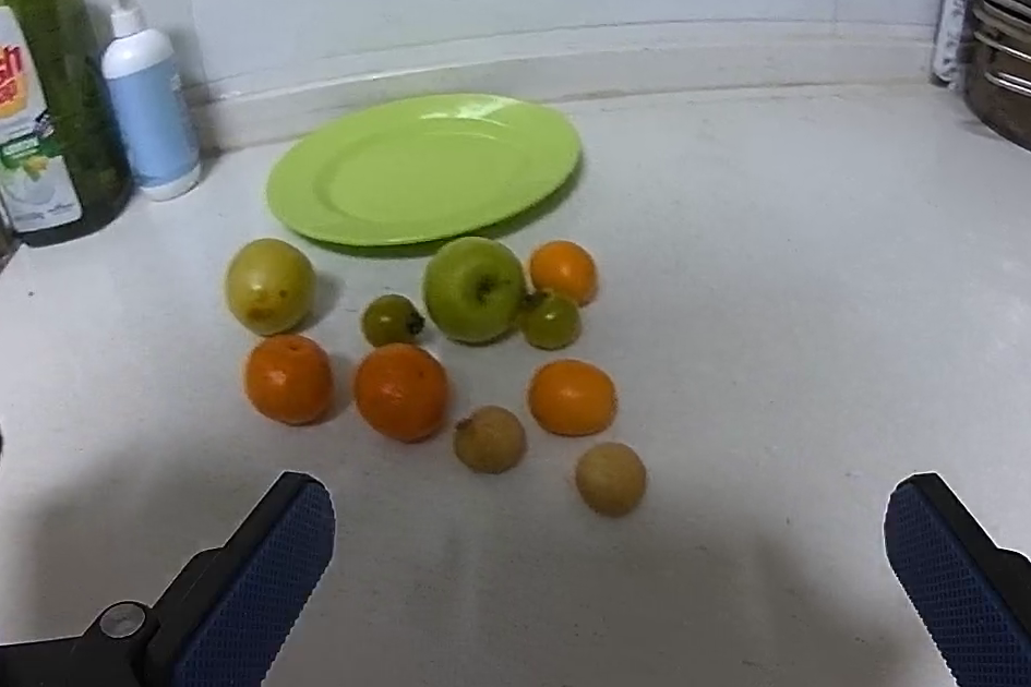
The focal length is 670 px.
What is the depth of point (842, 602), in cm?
21.0
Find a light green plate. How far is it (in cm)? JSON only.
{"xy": [427, 171], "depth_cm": 45.9}
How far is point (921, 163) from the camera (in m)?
0.49
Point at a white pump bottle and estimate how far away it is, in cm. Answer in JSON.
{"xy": [148, 106], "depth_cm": 40.2}
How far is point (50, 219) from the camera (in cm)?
38.7
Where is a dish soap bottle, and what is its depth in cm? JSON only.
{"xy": [39, 106], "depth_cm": 34.1}
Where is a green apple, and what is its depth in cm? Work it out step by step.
Position in the image: (476, 286)
Endpoints: (460, 343), (486, 239)
Size in the image = √((486 - 460)² + (343 - 239)²) = 107 px
Real size ≈ 4.9 cm
Distance from the camera = focal length × real size / size in the image = 670 × 4.9 / 107 = 30.7 cm
